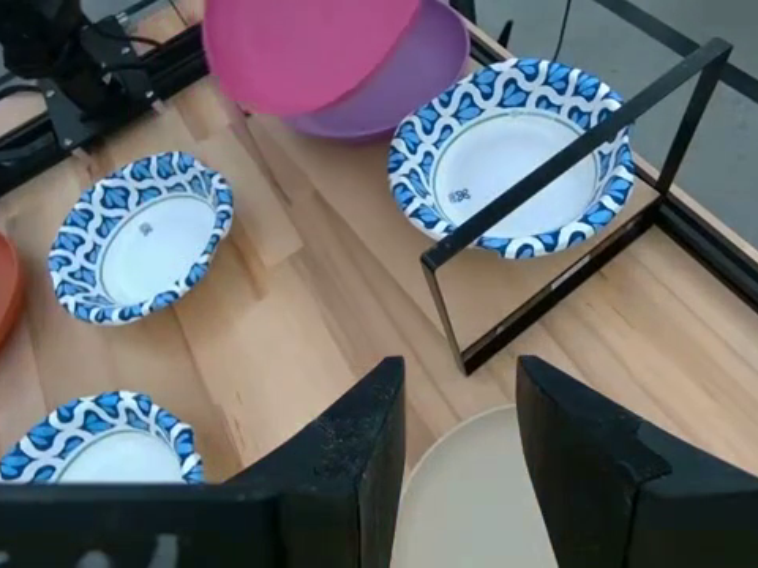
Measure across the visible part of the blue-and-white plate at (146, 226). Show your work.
Actual size: about 18.2 cm
Edges: (54, 282), (231, 193)
Size in the image = sqrt((231 - 54)^2 + (282 - 193)^2) = 198 px
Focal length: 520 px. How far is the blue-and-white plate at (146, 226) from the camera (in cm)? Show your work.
Distance from the camera = focal length * actual size / size in the image = 520 * 18.2 / 198 = 47.8 cm
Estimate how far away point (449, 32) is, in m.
0.47
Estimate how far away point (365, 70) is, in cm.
33.3
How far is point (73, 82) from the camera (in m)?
0.56
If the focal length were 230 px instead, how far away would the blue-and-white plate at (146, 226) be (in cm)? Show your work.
Distance from the camera = focal length * actual size / size in the image = 230 * 18.2 / 198 = 21.1 cm
